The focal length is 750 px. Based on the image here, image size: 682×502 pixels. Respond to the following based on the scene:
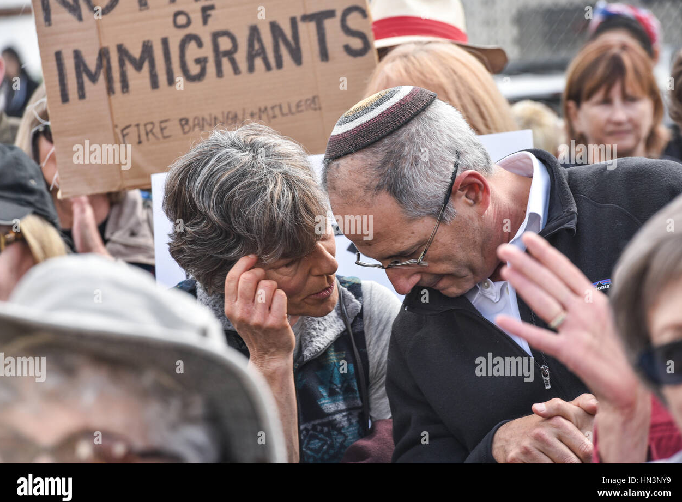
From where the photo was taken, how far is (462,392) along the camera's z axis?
6.89 feet

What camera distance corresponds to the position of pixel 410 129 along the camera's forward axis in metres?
2.11

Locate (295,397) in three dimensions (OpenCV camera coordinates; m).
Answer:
(-0.14, 0.44, 2.28)

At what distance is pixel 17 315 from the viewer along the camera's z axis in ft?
2.81

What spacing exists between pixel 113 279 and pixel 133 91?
7.34 ft

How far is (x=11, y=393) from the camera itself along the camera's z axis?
936 mm

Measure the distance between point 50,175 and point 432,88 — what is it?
5.92ft

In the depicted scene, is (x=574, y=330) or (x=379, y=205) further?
(x=379, y=205)

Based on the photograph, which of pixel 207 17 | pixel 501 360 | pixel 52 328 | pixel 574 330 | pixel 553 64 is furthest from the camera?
pixel 553 64

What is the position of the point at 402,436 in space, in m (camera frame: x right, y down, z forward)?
(0.18, 0.55, 2.23)

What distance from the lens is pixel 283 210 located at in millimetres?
2272

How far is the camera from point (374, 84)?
9.16 feet

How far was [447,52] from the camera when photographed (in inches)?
115

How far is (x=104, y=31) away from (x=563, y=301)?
2380 mm

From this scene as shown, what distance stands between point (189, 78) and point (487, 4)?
805 cm

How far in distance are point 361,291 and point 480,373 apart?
0.62 m

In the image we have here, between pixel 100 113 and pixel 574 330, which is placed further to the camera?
pixel 100 113

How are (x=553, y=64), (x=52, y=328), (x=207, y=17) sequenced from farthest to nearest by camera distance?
(x=553, y=64)
(x=207, y=17)
(x=52, y=328)

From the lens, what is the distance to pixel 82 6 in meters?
2.97

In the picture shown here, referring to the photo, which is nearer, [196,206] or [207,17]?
[196,206]

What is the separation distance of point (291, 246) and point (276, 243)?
5cm

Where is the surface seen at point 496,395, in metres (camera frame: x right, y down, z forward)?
(0.43, 0.40, 2.06)

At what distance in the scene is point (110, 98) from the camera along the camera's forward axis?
2976 millimetres
